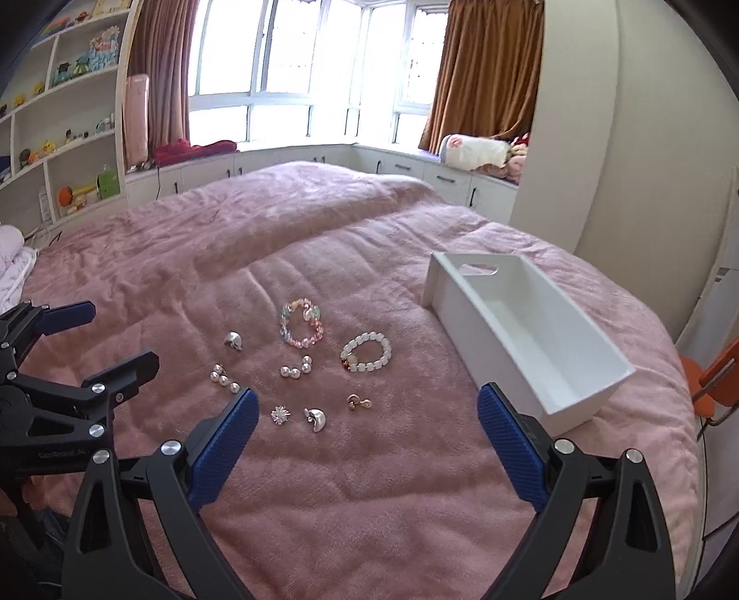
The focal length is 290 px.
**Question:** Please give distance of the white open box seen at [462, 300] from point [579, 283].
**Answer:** 474 mm

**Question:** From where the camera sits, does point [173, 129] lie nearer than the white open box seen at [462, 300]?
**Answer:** no

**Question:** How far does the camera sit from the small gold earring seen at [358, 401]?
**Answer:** 312 mm

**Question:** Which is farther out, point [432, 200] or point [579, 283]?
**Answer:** point [432, 200]

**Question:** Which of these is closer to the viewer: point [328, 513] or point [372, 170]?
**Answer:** point [328, 513]

